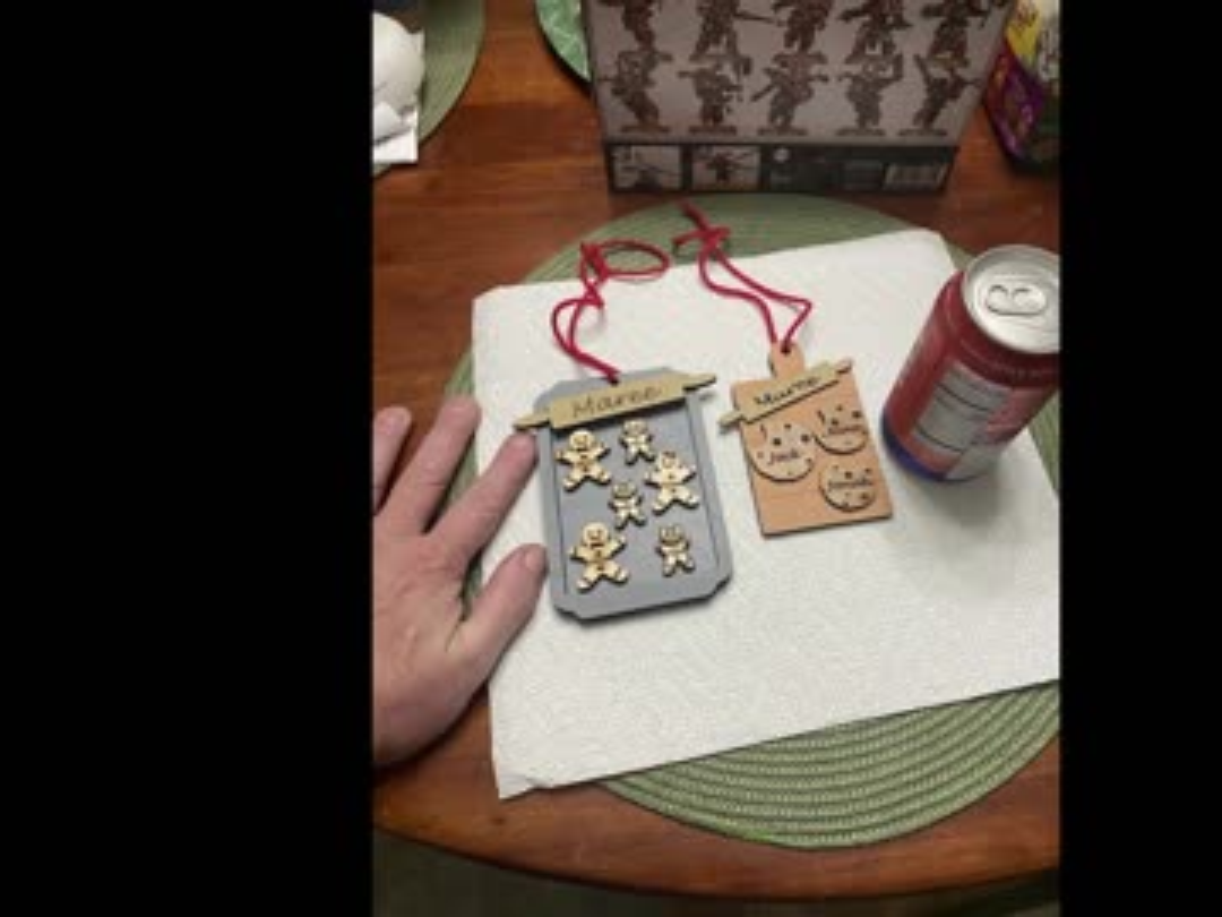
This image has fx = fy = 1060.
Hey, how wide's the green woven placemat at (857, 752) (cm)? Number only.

32.8

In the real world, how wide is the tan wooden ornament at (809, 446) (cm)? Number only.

7.3

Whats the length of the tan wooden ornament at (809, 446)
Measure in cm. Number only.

10.6

